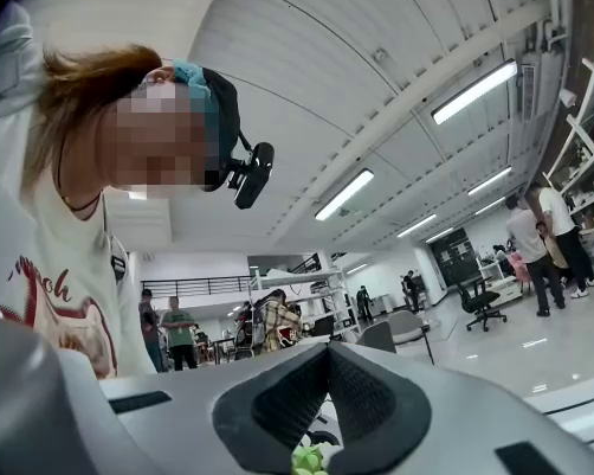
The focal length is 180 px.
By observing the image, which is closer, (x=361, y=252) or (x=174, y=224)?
(x=174, y=224)

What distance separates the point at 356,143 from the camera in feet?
6.848

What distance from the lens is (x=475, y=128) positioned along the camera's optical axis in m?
1.881

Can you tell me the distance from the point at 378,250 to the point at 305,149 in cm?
356.3

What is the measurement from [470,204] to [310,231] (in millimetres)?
4700

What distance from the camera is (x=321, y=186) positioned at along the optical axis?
8.741 feet

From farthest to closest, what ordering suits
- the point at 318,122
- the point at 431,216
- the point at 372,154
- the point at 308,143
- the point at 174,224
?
1. the point at 431,216
2. the point at 174,224
3. the point at 372,154
4. the point at 308,143
5. the point at 318,122

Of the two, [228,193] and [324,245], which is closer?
[228,193]

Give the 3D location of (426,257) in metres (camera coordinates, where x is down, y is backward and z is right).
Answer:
(0.527, -4.305, 3.721)

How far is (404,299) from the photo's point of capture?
392.8 centimetres

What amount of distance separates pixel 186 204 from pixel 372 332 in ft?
9.723

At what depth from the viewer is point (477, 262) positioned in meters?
3.433

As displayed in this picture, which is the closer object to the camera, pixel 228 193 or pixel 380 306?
pixel 228 193

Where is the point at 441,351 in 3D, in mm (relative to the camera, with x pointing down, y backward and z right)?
(1563, -1664, 1956)

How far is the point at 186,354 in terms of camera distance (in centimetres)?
300.2

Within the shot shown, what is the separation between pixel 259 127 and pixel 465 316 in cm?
465.8

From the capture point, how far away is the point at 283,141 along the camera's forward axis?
2.056 m

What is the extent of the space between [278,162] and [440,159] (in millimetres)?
2961

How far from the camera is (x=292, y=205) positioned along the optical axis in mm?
3262

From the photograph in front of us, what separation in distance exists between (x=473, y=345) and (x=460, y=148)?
3.365 metres

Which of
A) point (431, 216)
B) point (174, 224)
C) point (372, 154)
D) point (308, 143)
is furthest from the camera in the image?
point (431, 216)

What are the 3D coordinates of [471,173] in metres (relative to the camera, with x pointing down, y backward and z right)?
(-1.711, -3.016, 4.117)

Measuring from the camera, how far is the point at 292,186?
2.820 m
